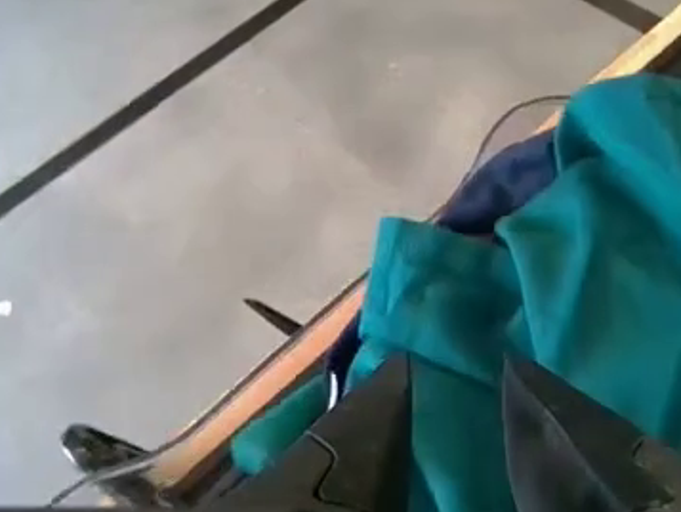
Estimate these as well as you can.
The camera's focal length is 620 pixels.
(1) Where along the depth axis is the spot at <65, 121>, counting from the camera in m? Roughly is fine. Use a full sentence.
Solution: The depth of the spot at <65, 121> is 1.8 meters.
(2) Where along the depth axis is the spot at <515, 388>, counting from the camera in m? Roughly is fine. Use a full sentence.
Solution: The depth of the spot at <515, 388> is 0.1 meters.
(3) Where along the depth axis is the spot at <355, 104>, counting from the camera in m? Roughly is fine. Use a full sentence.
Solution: The depth of the spot at <355, 104> is 1.6 meters.
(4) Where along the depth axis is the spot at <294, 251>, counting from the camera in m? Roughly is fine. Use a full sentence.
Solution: The depth of the spot at <294, 251> is 1.4 meters.
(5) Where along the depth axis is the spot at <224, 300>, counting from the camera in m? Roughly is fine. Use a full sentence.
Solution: The depth of the spot at <224, 300> is 1.4 meters.
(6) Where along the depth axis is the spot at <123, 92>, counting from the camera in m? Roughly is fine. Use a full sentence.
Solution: The depth of the spot at <123, 92> is 1.8 meters.
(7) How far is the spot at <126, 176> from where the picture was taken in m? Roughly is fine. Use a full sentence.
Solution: The distance between the lens and the spot at <126, 176> is 1.7 meters.
